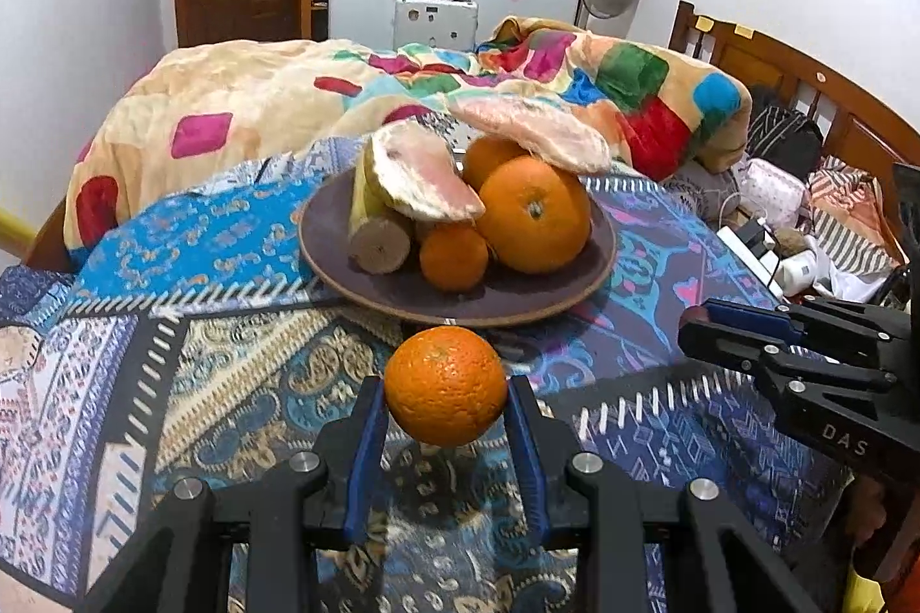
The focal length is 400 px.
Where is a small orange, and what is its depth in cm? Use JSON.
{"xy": [444, 376], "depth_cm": 10.4}
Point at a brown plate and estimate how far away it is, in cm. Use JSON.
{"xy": [509, 297], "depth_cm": 20.0}
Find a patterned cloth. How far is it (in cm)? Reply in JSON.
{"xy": [214, 107], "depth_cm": 47.3}
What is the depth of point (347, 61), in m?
0.70
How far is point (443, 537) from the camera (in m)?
0.12
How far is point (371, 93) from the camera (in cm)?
47.7
